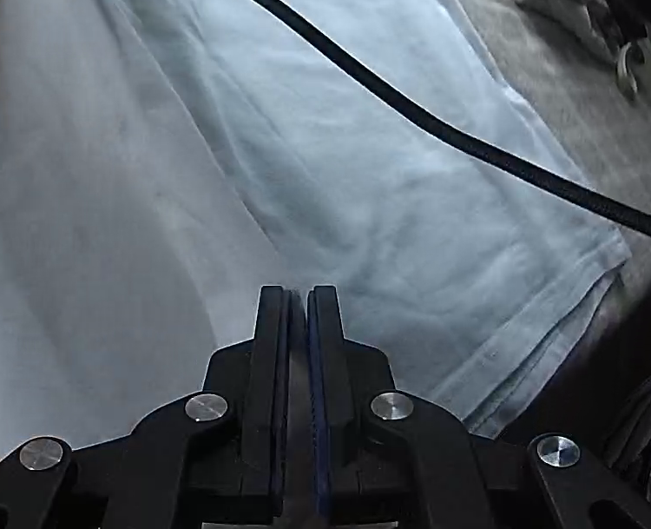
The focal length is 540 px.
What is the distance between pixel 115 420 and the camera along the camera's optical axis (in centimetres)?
12.5

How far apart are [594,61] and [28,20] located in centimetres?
49.4

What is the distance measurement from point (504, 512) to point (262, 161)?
0.135 metres

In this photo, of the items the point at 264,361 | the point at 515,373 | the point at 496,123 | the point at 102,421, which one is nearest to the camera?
the point at 264,361

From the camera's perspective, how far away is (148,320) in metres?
0.139

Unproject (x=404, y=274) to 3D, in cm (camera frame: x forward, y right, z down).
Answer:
(19.1, 2.8, 0.4)

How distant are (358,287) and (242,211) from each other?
0.048 meters

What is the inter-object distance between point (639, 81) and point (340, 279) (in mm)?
571

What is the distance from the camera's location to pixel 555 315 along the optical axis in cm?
22.8

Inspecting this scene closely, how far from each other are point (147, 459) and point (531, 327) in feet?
0.597

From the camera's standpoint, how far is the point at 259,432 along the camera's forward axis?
0.079 m

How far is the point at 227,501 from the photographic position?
69 millimetres

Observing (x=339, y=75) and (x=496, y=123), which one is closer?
(x=339, y=75)

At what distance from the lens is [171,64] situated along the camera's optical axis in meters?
0.171

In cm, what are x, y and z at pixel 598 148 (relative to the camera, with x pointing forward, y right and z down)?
(36.0, 20.6, -7.9)

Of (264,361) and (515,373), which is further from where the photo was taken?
(515,373)

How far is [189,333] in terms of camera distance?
0.466 feet

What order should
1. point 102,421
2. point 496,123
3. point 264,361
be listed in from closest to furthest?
point 264,361
point 102,421
point 496,123

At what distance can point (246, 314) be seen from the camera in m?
0.144

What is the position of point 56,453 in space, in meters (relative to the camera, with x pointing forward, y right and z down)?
(0.068, -0.038, 0.029)

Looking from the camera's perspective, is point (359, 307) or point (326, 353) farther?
point (359, 307)

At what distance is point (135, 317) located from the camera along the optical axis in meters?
0.138

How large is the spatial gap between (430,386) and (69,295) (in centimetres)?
11.2
